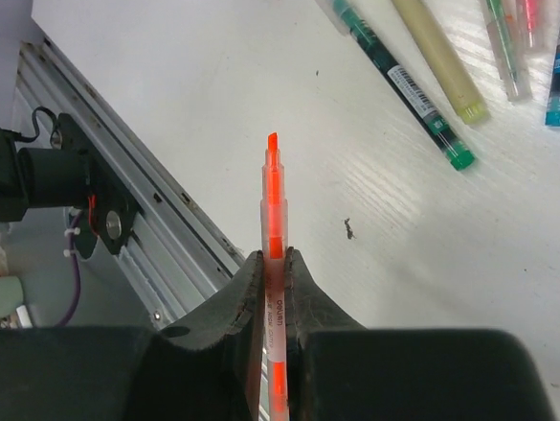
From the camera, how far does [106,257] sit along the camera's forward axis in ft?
1.368

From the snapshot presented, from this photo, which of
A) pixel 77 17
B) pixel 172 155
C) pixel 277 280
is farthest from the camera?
pixel 77 17

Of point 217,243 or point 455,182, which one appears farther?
point 217,243

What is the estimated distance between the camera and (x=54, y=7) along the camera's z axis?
0.476m

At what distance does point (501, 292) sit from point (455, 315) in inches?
0.95

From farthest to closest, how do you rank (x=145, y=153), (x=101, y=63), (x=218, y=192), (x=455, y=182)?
(x=101, y=63) → (x=145, y=153) → (x=218, y=192) → (x=455, y=182)

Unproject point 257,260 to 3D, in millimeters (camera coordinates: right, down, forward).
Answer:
(-8, 17, 131)

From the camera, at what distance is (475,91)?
0.159 meters

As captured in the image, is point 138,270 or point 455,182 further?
point 138,270

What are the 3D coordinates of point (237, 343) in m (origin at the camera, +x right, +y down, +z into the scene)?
(-0.007, 0.022, 0.061)

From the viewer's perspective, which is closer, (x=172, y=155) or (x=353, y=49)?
(x=353, y=49)

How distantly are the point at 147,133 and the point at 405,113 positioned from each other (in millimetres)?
247

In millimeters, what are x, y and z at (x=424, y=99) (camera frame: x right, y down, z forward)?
(67, -51, 172)

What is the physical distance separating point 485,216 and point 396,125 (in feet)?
0.199

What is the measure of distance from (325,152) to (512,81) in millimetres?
98

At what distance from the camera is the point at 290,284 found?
0.107 meters

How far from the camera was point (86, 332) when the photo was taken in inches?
1.43

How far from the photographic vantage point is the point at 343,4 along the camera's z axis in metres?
0.198

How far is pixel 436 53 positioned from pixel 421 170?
2.09 inches

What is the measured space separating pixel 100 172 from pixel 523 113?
0.377 meters

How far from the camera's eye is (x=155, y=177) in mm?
346

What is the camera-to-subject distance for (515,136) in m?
0.153

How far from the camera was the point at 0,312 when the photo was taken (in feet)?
1.951
